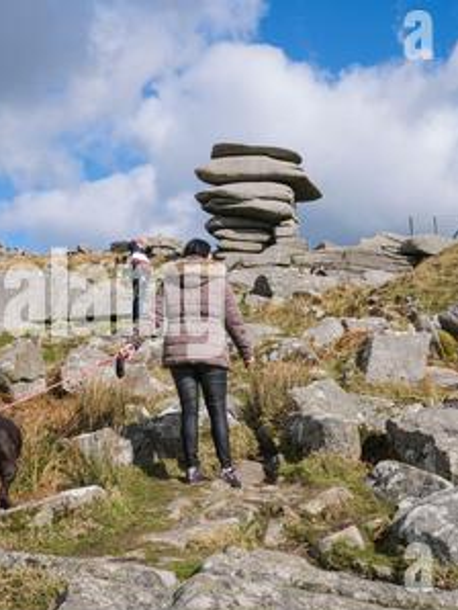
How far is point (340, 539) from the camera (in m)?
5.48
